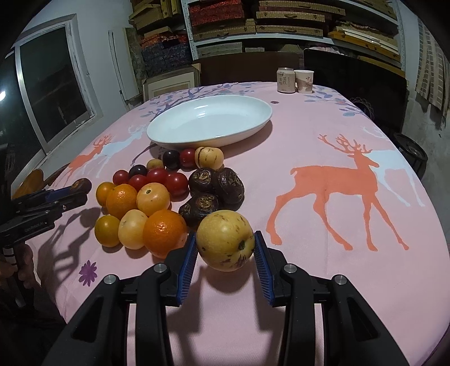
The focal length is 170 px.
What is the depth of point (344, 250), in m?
0.13
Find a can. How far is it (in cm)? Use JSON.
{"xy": [285, 80], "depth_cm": 46.8}
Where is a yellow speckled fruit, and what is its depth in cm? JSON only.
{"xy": [225, 239], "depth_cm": 10.4}
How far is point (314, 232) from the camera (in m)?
0.15
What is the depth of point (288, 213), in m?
0.17
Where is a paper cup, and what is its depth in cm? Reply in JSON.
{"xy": [304, 81], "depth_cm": 45.7}
